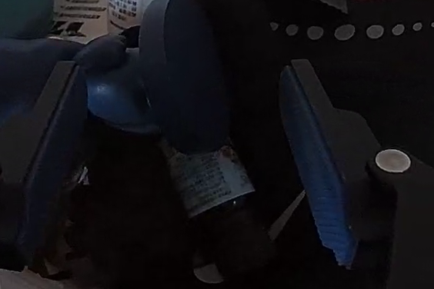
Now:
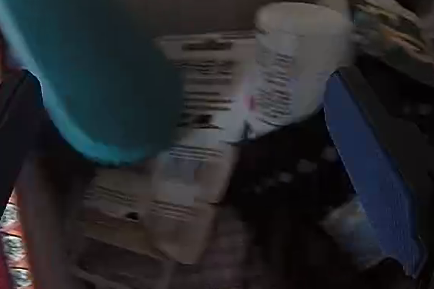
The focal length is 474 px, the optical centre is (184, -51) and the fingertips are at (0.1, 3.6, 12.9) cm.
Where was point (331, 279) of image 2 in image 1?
[151, 219]
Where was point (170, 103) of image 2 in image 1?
[41, 8]
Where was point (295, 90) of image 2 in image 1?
out of view
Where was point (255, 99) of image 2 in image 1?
[108, 0]
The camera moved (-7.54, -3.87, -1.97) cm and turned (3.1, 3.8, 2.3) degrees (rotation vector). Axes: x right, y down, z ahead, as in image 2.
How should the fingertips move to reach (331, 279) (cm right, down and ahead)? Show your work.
In image 1: (151, 219)
Lens distortion: too large to triangulate
Depth by eye ≈ 15.3 cm
Right of the camera ≈ 6.0 cm
Down from the camera ≈ 13.6 cm
From the fingertips = (right, down, depth) − fingertips = (6.0, 13.6, 15.3) − (0.1, 3.6, 12.9) = (5.9, 10.0, 2.4) cm
Would the fingertips close on that exact spot? no
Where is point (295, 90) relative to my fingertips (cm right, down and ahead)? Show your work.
In image 1: out of view, so can't triangulate
Depth by eye ≈ 19.9 cm
Right of the camera ≈ 4.9 cm
Down from the camera ≈ 6.2 cm
From the fingertips = (right, down, depth) − fingertips = (4.9, 6.2, 19.9) − (0.1, 3.6, 12.9) = (4.8, 2.6, 7.0) cm
Would the fingertips close on that exact spot? no
